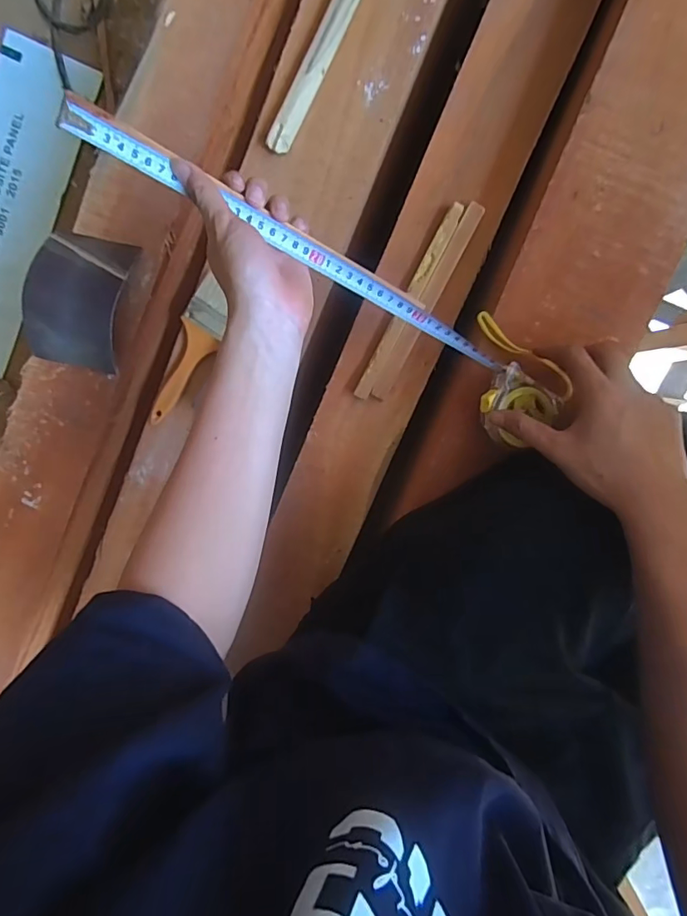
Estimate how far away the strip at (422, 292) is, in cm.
51.5
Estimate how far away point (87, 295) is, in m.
0.51
